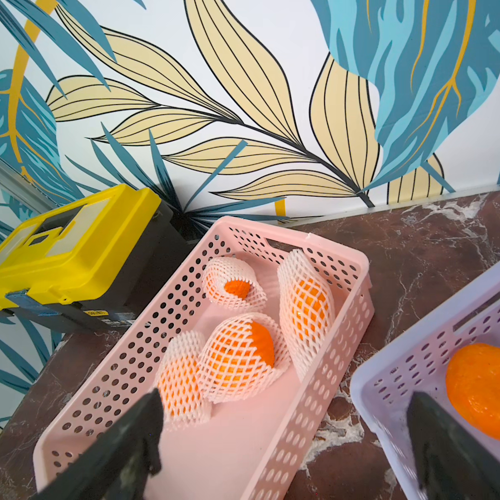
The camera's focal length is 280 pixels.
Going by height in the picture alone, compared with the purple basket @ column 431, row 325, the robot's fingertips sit lower.
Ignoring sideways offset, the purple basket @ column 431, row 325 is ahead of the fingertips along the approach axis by 105 mm.
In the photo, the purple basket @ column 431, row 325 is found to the right of the gripper.
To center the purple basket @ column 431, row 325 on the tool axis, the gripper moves 112 mm to the right and 58 mm down.
